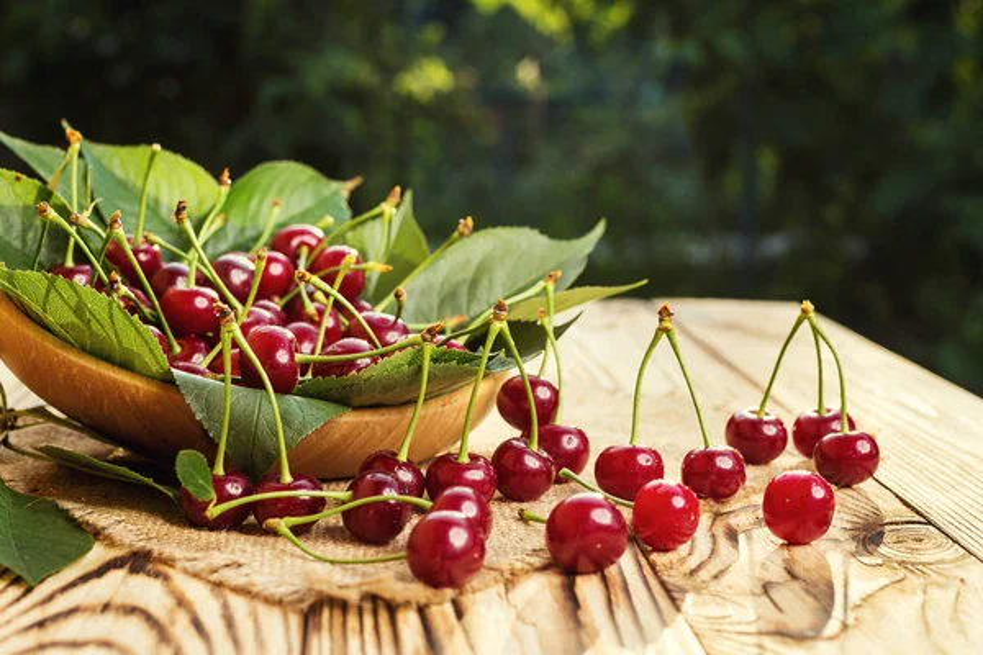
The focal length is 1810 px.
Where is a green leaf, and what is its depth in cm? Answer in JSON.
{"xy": [493, 271], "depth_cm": 57.5}
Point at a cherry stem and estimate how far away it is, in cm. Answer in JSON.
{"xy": [475, 390], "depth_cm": 47.2}
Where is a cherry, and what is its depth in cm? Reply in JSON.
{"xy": [585, 533], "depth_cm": 44.1}
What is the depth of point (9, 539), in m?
0.45
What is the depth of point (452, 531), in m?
0.43
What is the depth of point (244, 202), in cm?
59.7
